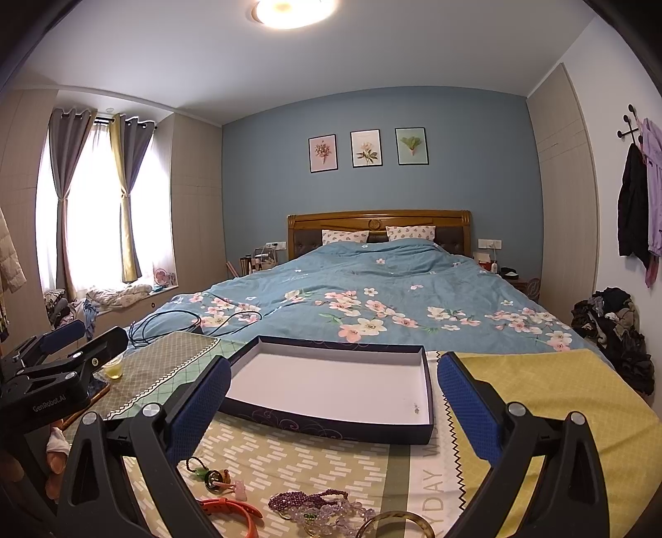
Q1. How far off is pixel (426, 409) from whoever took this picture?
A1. The camera is 28.0 cm from pixel (426, 409).

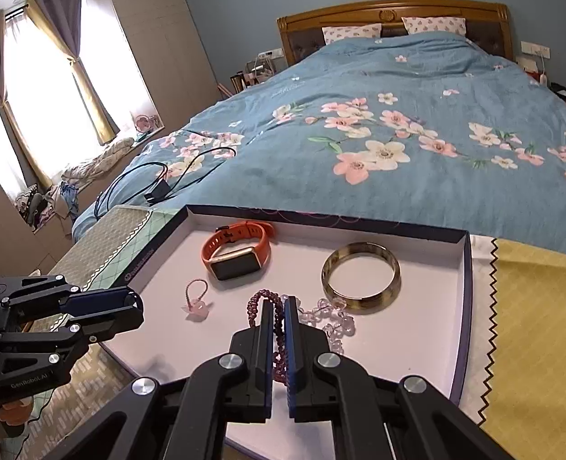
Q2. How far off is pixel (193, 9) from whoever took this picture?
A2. The camera is 208.5 cm from pixel (193, 9).

